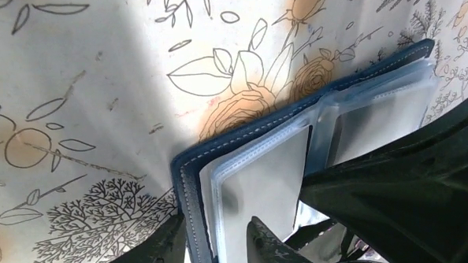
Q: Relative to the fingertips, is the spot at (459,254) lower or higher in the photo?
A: lower
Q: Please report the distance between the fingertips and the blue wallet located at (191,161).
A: 3.3 cm
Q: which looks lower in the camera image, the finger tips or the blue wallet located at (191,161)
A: the finger tips
